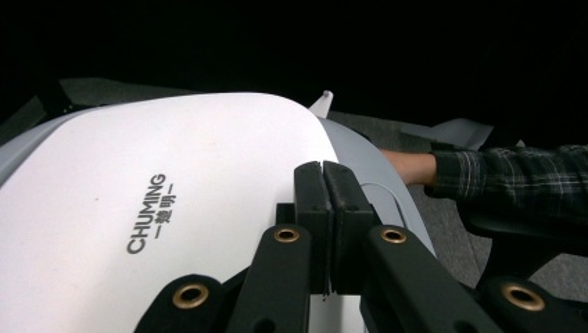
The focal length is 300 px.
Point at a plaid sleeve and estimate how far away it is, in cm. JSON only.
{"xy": [531, 179], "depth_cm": 36.6}
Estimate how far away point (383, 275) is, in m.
0.06
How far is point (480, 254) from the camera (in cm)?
115.9
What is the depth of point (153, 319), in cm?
5.0
